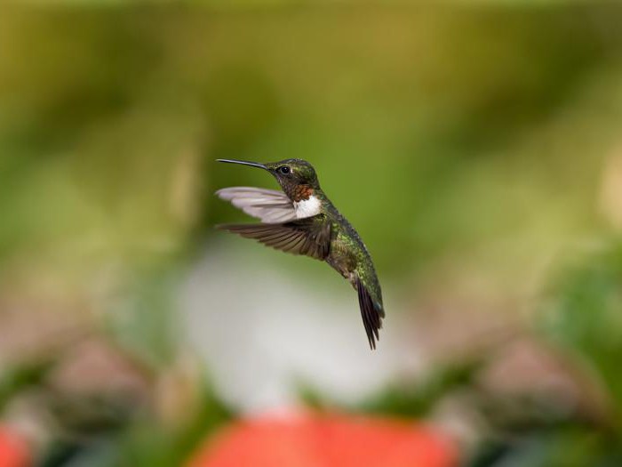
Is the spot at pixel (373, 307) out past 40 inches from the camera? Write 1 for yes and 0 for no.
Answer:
0
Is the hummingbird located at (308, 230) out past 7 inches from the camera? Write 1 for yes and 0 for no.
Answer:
1
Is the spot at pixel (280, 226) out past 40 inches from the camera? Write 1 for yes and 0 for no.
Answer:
0
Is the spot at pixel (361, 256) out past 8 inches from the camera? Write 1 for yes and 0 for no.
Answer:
1
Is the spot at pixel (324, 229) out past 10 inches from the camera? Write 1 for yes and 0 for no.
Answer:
1
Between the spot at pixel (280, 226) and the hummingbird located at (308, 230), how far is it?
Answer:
1.6 centimeters
